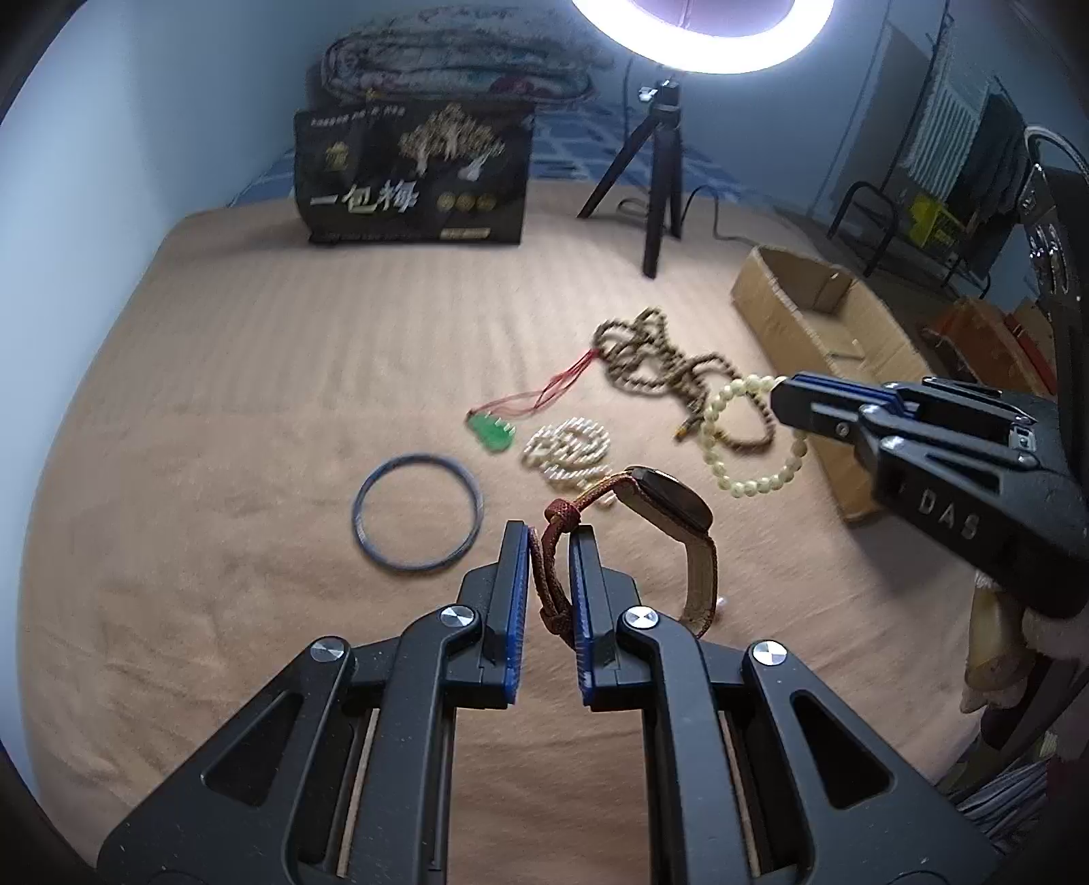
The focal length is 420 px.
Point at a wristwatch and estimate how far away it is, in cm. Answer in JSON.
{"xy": [655, 495], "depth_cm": 11.8}
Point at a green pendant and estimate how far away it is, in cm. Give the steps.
Location: (493, 431)
Opposite edges: (467, 420), (512, 443)
Size in the image = sqrt((512 - 467)^2 + (443 - 420)^2) = 51 px
Actual size ≈ 3.1 cm
Depth = focal length * actual size / size in the image = 420 * 3.1 / 51 = 25.5 cm
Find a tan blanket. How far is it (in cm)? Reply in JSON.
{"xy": [263, 367], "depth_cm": 25.7}
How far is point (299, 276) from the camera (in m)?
0.325
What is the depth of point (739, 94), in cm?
118.5
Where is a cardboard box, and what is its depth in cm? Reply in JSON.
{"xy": [815, 318], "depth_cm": 38.3}
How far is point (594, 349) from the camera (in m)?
0.305
